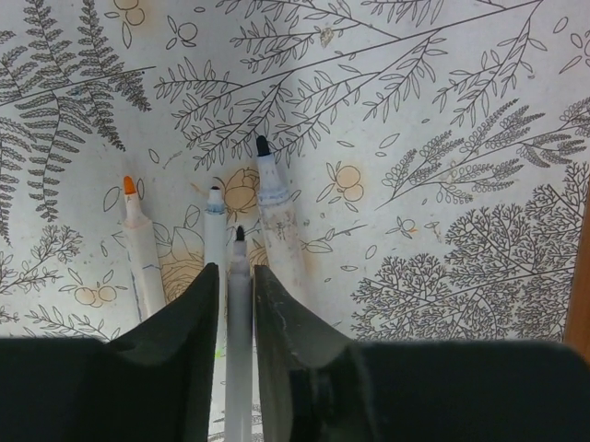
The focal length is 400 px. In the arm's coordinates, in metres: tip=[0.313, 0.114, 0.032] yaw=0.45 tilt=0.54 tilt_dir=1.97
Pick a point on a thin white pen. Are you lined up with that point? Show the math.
Thin white pen: at (239, 283)
Spot straight below the gripper: (236, 274)
Gap right in the image ~ 0.000 m
Gap up in the image ~ -0.001 m
Image right, in the arm's axes = (cos(yaw), sin(yaw)) = (cos(0.45), sin(0.45)) = (0.900, 0.435)
Image up, in the arm's axes = (-sin(yaw), cos(yaw)) = (-0.435, 0.900)
Move = gap right * image right + gap up * image up = 0.000 * (0.900, 0.435) + (-0.001) * (-0.435, 0.900) = (0.000, -0.001) m
Target = tip + move = (0.313, 0.114) + (0.000, -0.001) = (0.313, 0.113) m
Distance to move = sqrt(0.000**2 + (-0.001)**2) = 0.001 m
Lined up (within 0.02 m)? 0.001 < 0.02, so yes
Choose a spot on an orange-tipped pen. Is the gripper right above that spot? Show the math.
Orange-tipped pen: at (130, 191)
Spot straight below the gripper: (236, 274)
Gap right in the image ~ -0.042 m
Gap up in the image ~ 0.027 m
Image right, in the arm's axes = (cos(yaw), sin(yaw)) = (cos(0.45), sin(0.45)) = (0.900, 0.435)
Image up, in the arm's axes = (-sin(yaw), cos(yaw)) = (-0.435, 0.900)
Move = gap right * image right + gap up * image up = -0.042 * (0.900, 0.435) + 0.027 * (-0.435, 0.900) = (-0.050, 0.006) m
Target = tip + move = (0.313, 0.114) + (-0.050, 0.006) = (0.263, 0.120) m
Distance to move = sqrt((-0.050)**2 + 0.006**2) = 0.050 m
Lined up (within 0.02 m)? 0.050 >= 0.02, so no
